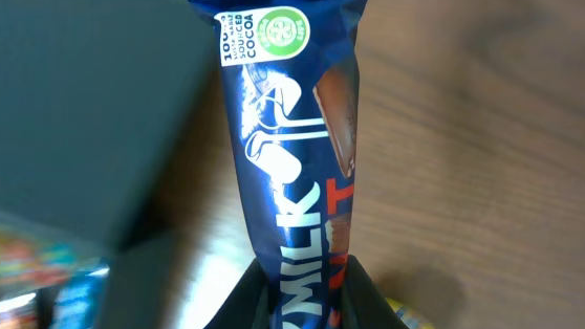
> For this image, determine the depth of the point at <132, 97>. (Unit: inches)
It's roughly 9.1 in from the lens.
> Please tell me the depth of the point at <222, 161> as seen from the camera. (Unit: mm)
I'd estimate 262 mm.
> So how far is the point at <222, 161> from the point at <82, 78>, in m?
Roughly 0.113 m in a straight line.
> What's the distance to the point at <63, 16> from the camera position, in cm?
Close to 26.2 cm.
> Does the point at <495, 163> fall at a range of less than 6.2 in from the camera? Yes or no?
no
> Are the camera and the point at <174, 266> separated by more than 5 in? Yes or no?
yes
